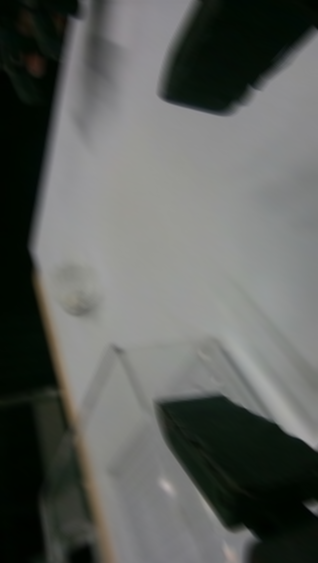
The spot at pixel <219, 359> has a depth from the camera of 0.195 metres.
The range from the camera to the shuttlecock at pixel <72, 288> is 0.387 metres.
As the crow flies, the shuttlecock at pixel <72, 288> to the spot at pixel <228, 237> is 0.255 metres.
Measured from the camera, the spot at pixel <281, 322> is 0.163 metres away.
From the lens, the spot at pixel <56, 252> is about 0.516 metres away.
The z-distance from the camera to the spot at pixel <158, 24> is 0.271 metres.
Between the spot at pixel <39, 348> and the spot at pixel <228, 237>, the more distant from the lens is the spot at pixel <39, 348>.
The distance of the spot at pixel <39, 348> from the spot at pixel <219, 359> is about 1.061 metres.
